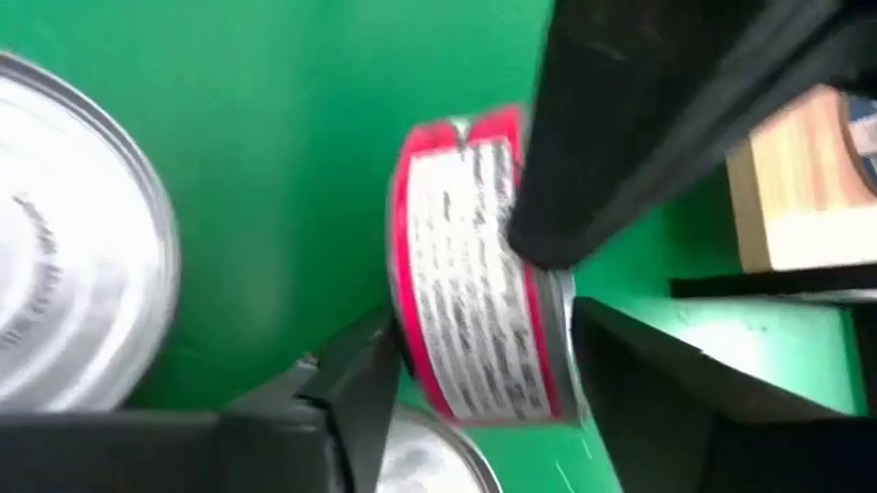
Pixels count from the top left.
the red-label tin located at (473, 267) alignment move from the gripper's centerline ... Left: 0.4 centimeters, up: 2.0 centimeters.
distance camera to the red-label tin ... 9.0 centimeters.
